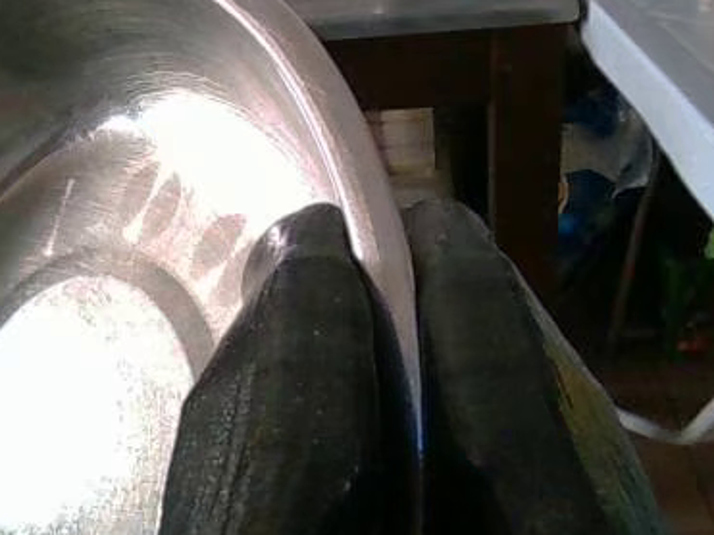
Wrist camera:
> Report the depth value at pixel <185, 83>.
13.8 cm
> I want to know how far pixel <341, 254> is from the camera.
7.9 cm
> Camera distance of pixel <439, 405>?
6.7 cm
